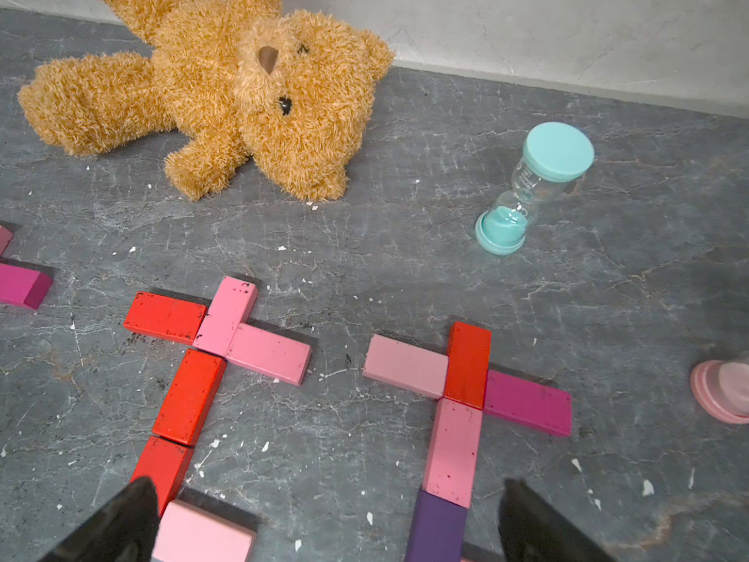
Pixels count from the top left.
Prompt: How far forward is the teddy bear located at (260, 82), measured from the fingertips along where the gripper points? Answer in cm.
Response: Approx. 24.2 cm

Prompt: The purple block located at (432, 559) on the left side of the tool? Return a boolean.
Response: False

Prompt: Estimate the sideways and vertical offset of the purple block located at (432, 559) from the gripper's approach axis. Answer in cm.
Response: Right: 6.0 cm; down: 14.3 cm

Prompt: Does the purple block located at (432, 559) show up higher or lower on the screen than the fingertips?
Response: Lower

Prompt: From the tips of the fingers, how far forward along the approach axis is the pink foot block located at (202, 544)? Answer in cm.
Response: Approx. 6.7 cm

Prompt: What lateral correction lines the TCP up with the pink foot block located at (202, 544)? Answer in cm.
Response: Left: 8.4 cm

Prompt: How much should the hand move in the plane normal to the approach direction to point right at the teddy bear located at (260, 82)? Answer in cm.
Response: Left: 5.8 cm; up: 10.6 cm

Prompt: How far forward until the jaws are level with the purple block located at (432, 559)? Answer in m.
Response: Approx. 0.062 m

